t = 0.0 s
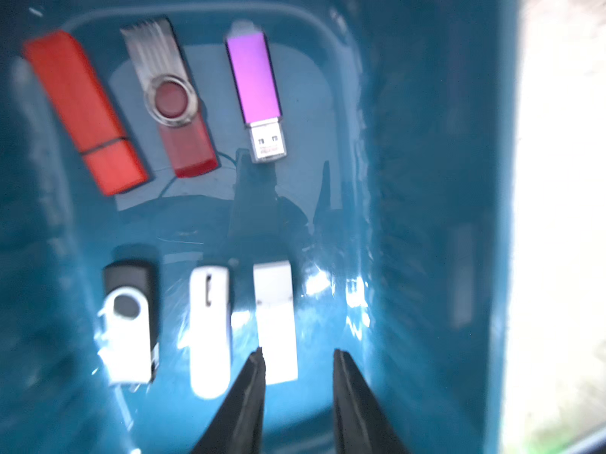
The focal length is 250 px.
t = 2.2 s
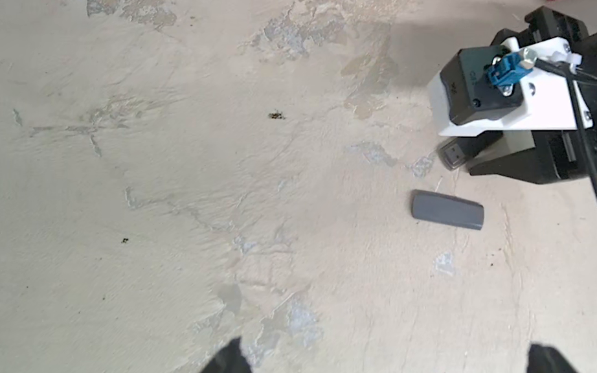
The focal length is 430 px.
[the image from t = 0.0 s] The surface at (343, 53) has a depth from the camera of 0.107 m.
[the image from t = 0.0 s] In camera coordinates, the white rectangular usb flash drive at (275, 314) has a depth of 0.121 m.
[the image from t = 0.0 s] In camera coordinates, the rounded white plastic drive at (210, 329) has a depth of 0.116 m.
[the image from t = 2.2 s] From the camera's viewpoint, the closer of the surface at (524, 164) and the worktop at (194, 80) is the surface at (524, 164).
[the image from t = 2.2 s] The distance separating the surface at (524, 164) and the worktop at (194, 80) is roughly 0.258 m.
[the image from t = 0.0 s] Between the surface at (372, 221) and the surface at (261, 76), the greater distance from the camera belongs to the surface at (372, 221).
